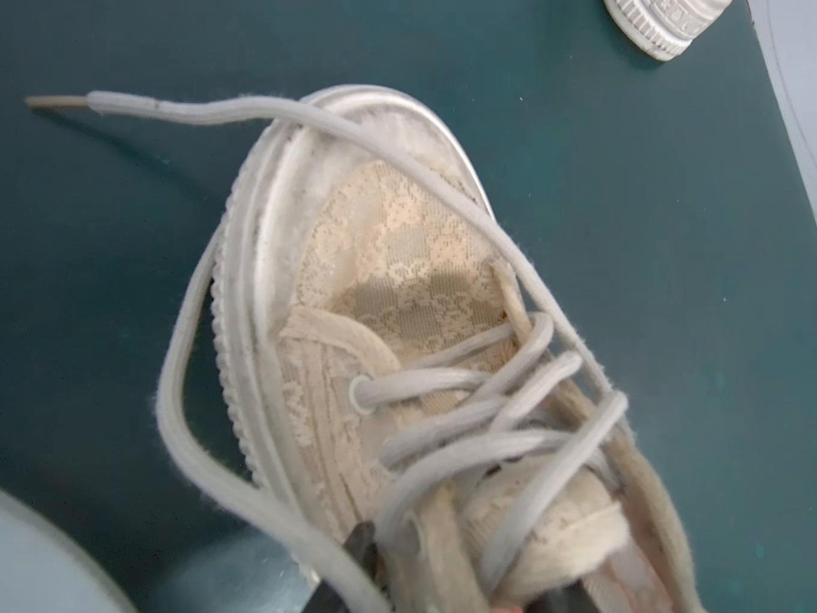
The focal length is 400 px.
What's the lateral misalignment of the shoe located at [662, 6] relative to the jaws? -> Right 12 cm.
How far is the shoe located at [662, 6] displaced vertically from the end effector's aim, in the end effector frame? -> Up 14 cm.
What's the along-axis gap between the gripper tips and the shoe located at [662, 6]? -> 23 cm.
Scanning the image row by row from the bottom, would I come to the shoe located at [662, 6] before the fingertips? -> No.
